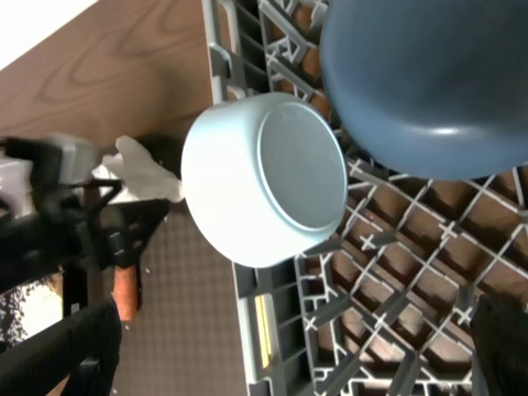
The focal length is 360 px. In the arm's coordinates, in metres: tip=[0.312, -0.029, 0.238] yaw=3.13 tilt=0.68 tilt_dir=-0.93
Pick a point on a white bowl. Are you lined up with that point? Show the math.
White bowl: pixel (263, 163)
Where the gripper would land if it went straight down: (421, 261)
Gap right in the image ≈ -0.057 m
Gap up in the image ≈ 0.060 m
Image right, in the arm's axes = (cos(yaw), sin(yaw)) = (cos(3.13), sin(3.13)) = (-1.000, 0.012)
Image up, in the arm's axes = (-sin(yaw), cos(yaw)) = (-0.012, -1.000)
Move = gap right × image right + gap up × image up = -0.057 × (-1.000, 0.012) + 0.060 × (-0.012, -1.000) = (0.056, -0.061) m
New position = tip + move = (0.312, -0.029) + (0.056, -0.061) = (0.368, -0.090) m
Distance to move = √(0.056² + (-0.061)²) = 0.083 m
Lined up (within 0.02 m)? 0.083 ≥ 0.02, so no
